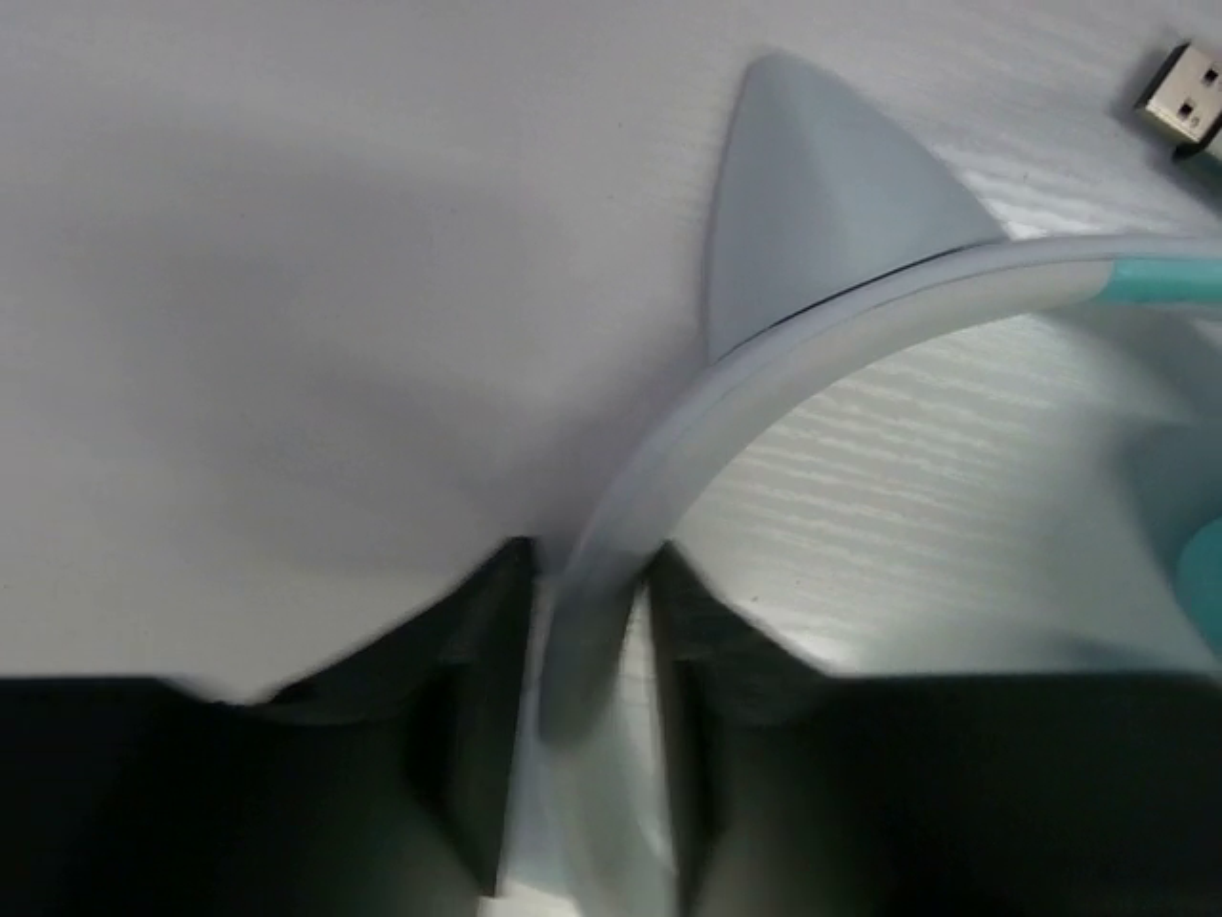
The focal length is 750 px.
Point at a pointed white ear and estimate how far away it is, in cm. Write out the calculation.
Pixel: (833, 201)
Opposite edges: (757, 61), (852, 286)
Size in pixels = sqrt((852 - 757)**2 + (286 - 61)**2) = 244 px
True size ~ 4.1 cm
Distance = focal length * true size / size in pixels = 750 * 4.1 / 244 = 12.6 cm
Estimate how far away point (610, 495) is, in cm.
13.6
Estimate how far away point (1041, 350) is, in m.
0.136
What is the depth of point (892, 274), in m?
0.121
